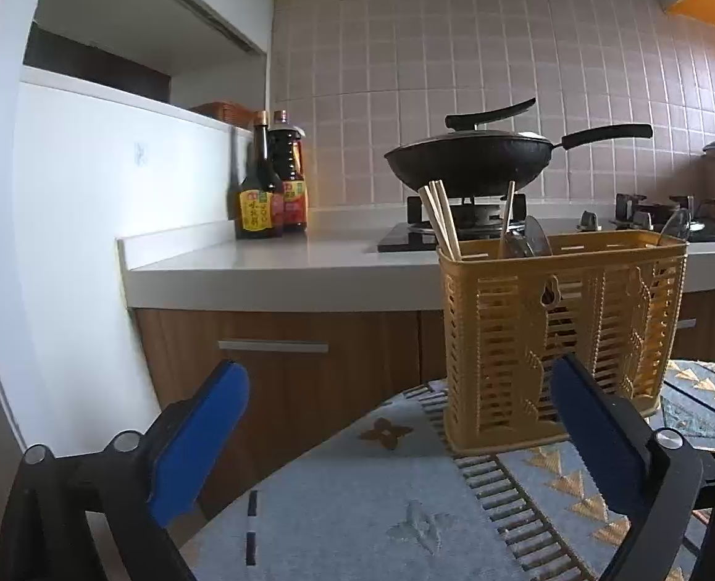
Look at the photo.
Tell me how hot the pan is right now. I can't tell the pan's temperature from a photo.
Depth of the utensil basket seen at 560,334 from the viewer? Roughly 22.2 cm
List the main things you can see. plastic basket, chopsticks, lidded pan, stove, two bottles, tablecloth
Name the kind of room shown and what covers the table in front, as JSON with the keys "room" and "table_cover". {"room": "kitchen", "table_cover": "grey-blue patterned cloth"}
